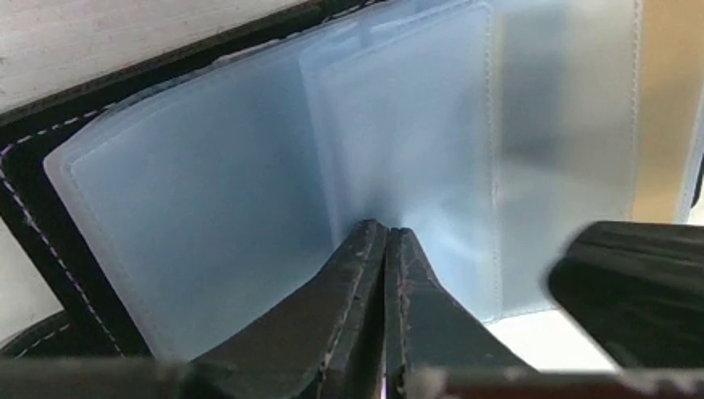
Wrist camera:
> depth of point (483,278)
approx. 16.9 centimetres
> depth of point (394,298)
approx. 10.2 centimetres
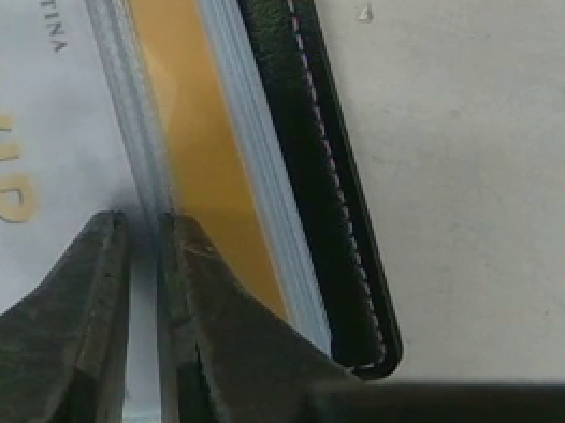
> depth of point (155,308)
approx. 15.7 centimetres
> depth of point (71,159)
approx. 14.6 centimetres
